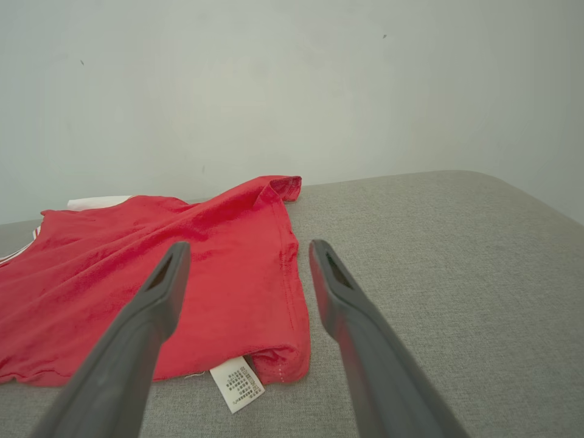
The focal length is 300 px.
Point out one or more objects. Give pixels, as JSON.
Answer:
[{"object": "garment", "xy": [145, 274]}]

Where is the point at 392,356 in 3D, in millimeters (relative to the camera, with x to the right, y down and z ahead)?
(22, 30, 67)

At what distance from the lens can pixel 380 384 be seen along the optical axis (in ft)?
0.207

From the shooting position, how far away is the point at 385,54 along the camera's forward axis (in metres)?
0.563

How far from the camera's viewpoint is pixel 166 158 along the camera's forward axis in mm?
621

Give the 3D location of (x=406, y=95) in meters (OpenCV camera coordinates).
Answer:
(0.218, -0.238, 0.598)

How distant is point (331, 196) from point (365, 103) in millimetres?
269

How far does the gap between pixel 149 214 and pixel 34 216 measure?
50.4cm

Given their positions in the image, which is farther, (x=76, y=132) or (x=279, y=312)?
(x=76, y=132)

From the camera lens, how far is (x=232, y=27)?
1.711 ft

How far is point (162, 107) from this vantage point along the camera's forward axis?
57.2 cm

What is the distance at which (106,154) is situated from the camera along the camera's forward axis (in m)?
0.606

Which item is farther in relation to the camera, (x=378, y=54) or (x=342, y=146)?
(x=342, y=146)

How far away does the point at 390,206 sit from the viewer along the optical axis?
39.4 centimetres

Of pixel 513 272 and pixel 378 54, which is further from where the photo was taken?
pixel 378 54

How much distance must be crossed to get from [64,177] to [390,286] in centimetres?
71.4

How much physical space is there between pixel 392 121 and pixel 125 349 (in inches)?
25.36

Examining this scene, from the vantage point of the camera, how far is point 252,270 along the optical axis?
0.912 ft
